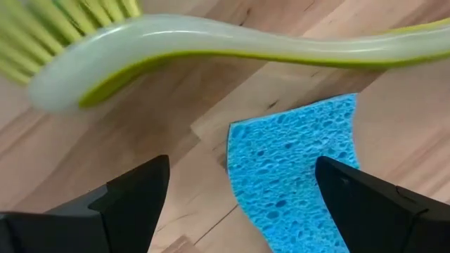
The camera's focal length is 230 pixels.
[request] Sweeping across the picture rightward, which of the small bright-blue wavy-edged sponge seen at [295, 169] or the yellow-green long-handled dish brush seen at [210, 48] gets touched first?
[reply] the yellow-green long-handled dish brush
[request] If a card slides sideways across the lens and the small bright-blue wavy-edged sponge seen at [295, 169] is still visible after the yellow-green long-handled dish brush seen at [210, 48] is hidden, which side did the card come from, right or left?
[reply] left
